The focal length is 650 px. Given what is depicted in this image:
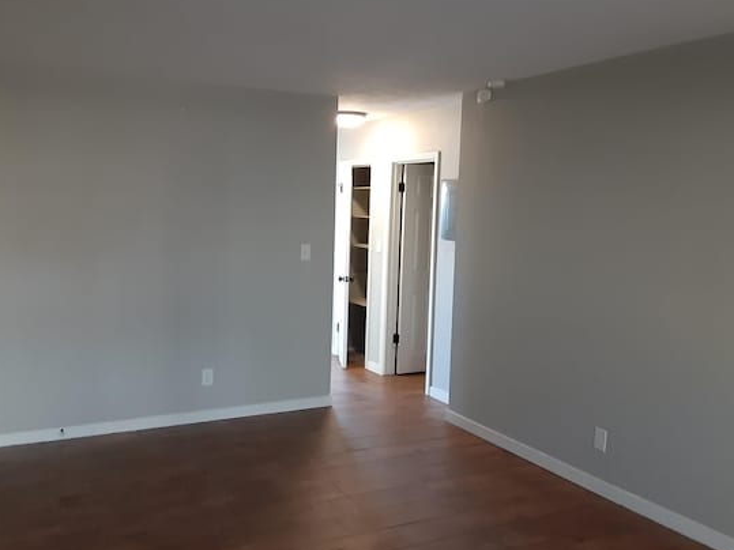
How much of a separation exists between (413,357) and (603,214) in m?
2.94

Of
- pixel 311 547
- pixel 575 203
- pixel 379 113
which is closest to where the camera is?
pixel 311 547

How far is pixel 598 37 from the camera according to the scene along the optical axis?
3088mm

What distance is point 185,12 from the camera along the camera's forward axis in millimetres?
2754

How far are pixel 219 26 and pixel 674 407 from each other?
9.37 feet

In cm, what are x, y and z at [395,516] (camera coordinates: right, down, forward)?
(14, 122, 332)

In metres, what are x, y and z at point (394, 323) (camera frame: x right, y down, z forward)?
(0.25, 0.45, 6.04)

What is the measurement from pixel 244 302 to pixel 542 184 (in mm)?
2210

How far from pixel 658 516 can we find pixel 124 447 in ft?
10.2

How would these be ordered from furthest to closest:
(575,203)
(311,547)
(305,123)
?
1. (305,123)
2. (575,203)
3. (311,547)

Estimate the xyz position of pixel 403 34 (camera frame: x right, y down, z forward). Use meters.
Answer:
(0.17, -1.11, 3.03)

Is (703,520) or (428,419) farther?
(428,419)

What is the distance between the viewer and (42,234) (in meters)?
3.99

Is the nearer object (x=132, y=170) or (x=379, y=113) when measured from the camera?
(x=132, y=170)

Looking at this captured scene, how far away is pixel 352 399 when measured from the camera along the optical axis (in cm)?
534

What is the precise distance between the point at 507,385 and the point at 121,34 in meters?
3.08

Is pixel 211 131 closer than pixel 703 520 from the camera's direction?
No

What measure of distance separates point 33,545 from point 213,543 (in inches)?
31.6

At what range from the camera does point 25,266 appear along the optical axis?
396 centimetres

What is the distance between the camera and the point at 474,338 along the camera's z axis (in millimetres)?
4571

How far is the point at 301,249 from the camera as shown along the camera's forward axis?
488 centimetres

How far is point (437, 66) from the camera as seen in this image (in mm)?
3706

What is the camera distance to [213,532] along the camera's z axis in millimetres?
3068
